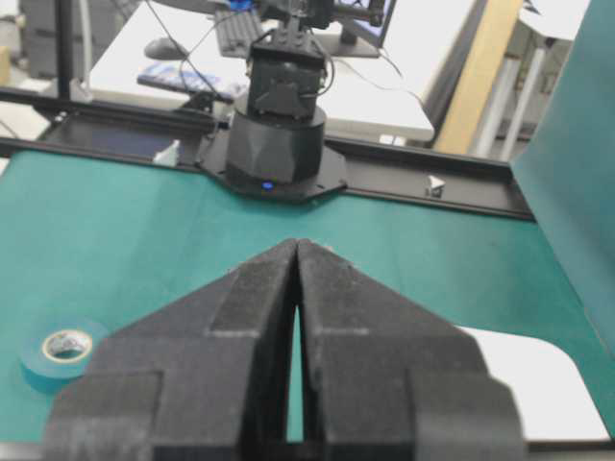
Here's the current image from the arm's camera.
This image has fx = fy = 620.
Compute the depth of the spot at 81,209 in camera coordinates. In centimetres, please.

68.8 cm

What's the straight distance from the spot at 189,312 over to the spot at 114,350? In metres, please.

0.018 m

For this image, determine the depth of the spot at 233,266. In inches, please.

25.4 in

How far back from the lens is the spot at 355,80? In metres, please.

1.412 m

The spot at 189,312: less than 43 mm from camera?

no

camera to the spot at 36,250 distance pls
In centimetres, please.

61.2 cm

